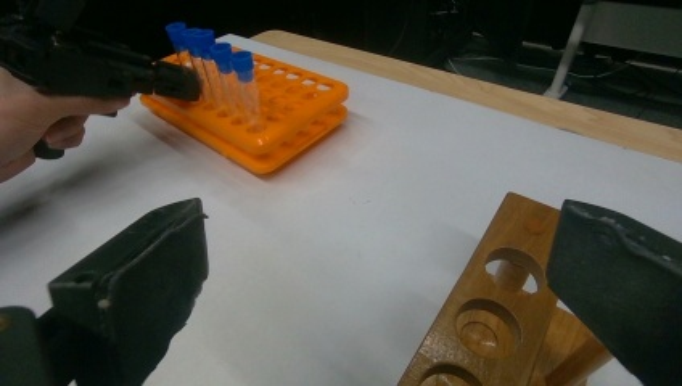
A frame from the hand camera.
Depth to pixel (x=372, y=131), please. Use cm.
37.0 centimetres.

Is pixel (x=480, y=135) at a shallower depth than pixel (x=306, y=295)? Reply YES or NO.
NO.

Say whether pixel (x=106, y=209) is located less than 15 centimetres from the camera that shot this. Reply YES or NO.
NO.

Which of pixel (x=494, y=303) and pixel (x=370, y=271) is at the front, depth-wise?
Pixel (x=494, y=303).

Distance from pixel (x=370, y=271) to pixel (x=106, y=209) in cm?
24.1 centimetres.

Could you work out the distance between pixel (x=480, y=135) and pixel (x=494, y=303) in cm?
25.3 centimetres.

